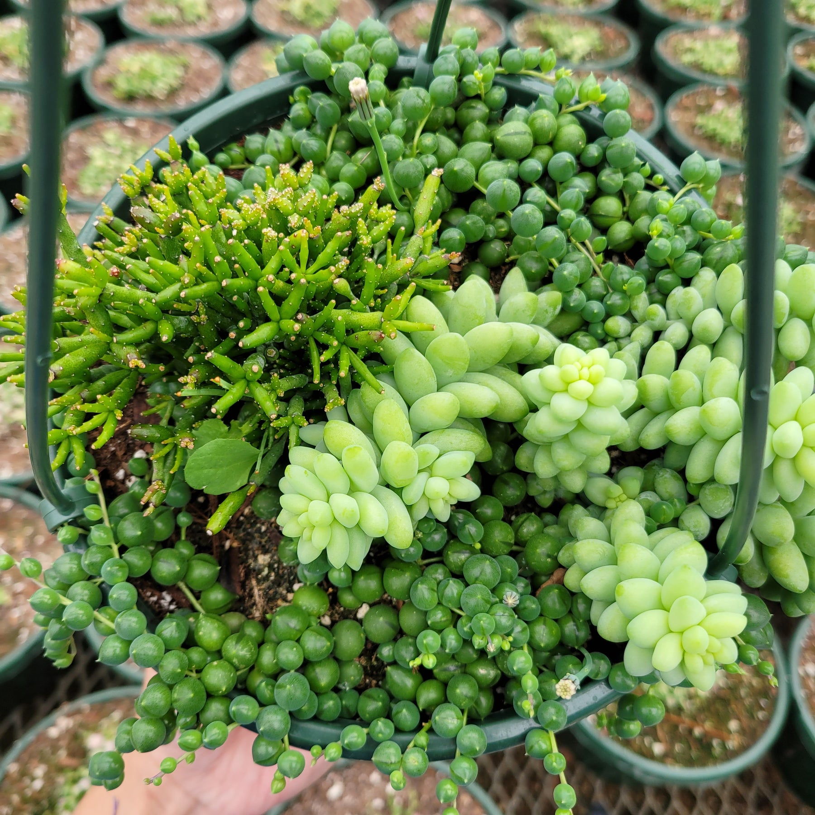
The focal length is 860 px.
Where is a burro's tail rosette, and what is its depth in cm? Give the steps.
Position in the image: (655, 596)
Edges: (582, 525), (730, 663)
Size in pixels = √((730 - 582)² + (663 - 525)²) = 202 px
True size ≈ 6.0 cm
Depth = focal length × true size / size in pixels = 860 × 6.0 / 202 = 25.5 cm
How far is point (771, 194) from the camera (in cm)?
21.1
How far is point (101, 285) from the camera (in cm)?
25.9
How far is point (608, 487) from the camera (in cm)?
28.1
